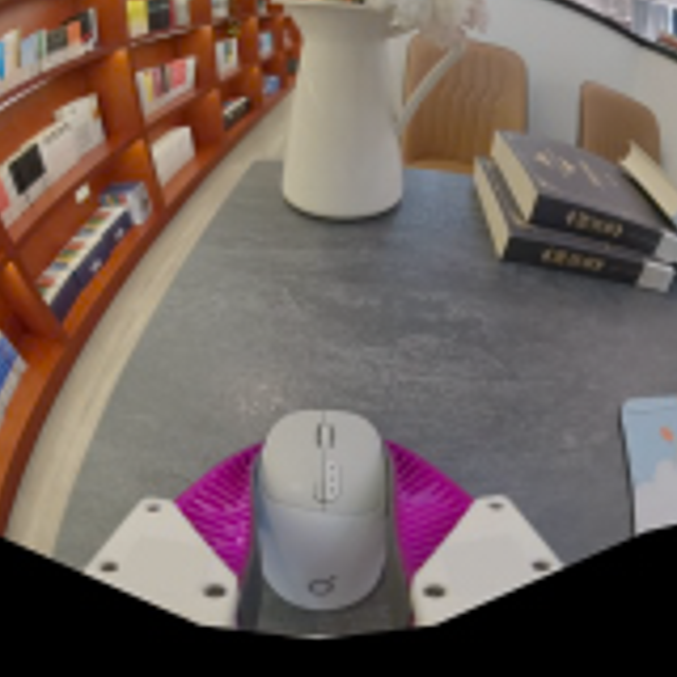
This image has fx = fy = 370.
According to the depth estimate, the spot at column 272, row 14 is 2.44m from the camera.
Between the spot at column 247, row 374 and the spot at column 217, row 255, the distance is 0.13m.
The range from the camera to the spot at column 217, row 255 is 0.31m.
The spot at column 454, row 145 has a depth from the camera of 1.03m.
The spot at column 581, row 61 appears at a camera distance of 0.80m.
